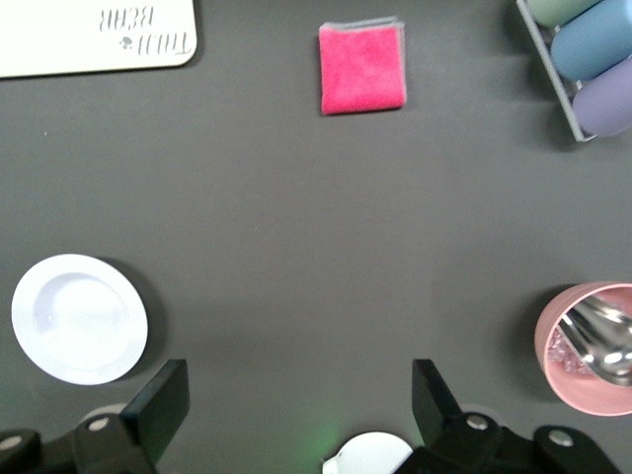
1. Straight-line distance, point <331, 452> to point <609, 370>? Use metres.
0.454
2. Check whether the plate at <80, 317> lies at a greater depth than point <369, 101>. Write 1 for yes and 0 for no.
1
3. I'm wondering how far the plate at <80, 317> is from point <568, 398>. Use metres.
0.765
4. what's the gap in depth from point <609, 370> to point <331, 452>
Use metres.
0.123
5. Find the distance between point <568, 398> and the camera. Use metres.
0.548
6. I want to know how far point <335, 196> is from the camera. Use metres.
0.584
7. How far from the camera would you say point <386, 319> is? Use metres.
0.618
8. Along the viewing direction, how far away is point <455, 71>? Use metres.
0.544
